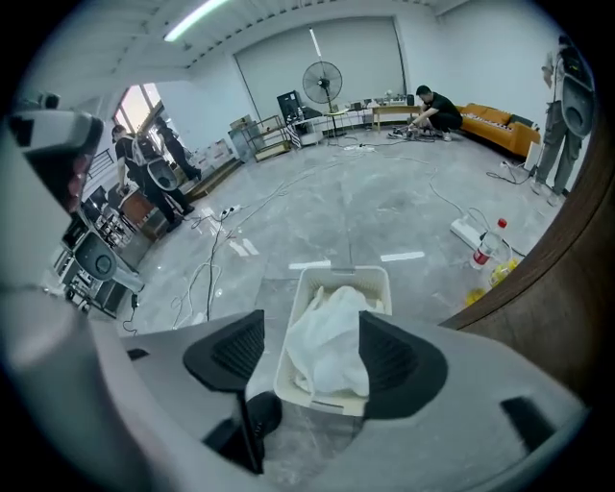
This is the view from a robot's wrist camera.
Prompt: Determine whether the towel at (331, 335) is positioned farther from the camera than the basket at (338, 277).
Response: no

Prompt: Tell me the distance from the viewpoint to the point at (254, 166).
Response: I'd estimate 240.8 centimetres.

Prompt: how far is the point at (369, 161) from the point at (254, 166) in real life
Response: Approximately 206.6 centimetres.

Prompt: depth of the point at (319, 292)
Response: Maybe 47.4 centimetres.

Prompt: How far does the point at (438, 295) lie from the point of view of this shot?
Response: It's roughly 39.7 centimetres from the lens.

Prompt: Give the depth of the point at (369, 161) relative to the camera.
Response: It's roughly 124.7 centimetres from the lens.

